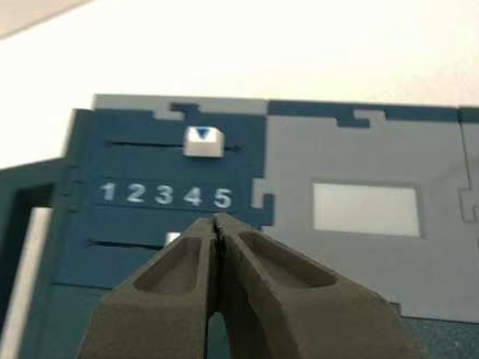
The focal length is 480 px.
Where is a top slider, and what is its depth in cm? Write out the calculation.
Position in the image: (202, 141)
Edges: (184, 142), (224, 142)
Span in the image = 224 - 184 = 40 px
True span: about 2.0 cm
Distance = focal length * true span / span in the image = 480 * 2.0 / 40 = 24.0 cm
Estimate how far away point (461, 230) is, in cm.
22.2
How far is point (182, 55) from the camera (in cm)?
38.9
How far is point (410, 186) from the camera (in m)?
0.23
